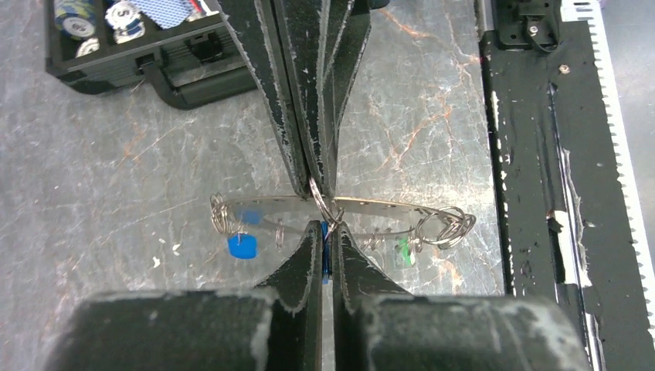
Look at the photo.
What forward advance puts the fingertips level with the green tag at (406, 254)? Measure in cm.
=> 7.6 centimetres
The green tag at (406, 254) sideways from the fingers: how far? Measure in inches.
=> 3.0 inches right
